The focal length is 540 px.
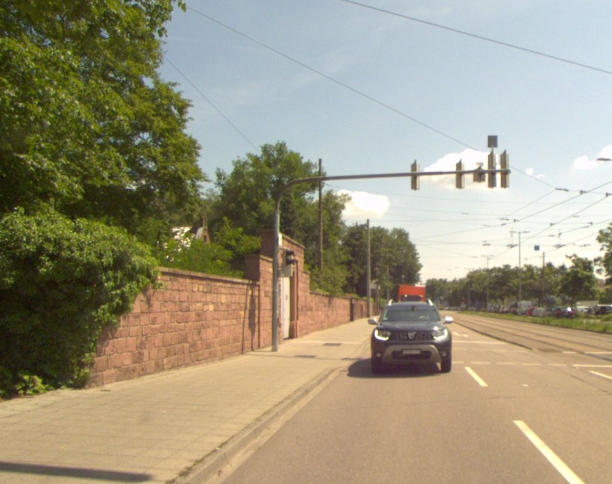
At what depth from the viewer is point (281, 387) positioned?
10.0m

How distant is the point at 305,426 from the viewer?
7227 mm

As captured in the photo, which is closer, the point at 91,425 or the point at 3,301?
the point at 91,425

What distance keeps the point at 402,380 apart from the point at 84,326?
6.19 m

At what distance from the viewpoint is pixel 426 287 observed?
2039 inches

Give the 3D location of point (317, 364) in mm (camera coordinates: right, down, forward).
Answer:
(415, 3328, 14470)

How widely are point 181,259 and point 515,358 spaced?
10301 mm

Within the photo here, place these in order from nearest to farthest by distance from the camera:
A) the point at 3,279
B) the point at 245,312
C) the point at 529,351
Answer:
the point at 3,279 → the point at 245,312 → the point at 529,351

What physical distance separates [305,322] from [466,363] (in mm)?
10689

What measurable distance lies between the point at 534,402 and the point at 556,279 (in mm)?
74310

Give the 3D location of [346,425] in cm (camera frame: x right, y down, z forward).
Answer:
(60, 254, 721)

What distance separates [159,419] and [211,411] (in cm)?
78

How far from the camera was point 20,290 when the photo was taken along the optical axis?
8187 mm

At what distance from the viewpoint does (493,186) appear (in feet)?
52.3

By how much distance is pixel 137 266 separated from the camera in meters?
9.36

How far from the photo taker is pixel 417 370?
497 inches

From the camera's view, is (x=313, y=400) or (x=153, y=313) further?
(x=153, y=313)

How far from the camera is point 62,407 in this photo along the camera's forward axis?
785 cm

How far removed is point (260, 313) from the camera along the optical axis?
56.3ft

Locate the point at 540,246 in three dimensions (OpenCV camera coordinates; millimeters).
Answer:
(15128, 221, 32444)

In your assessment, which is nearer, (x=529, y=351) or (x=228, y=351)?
(x=228, y=351)

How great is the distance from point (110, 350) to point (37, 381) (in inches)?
44.0

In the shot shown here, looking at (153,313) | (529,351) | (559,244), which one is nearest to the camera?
(153,313)
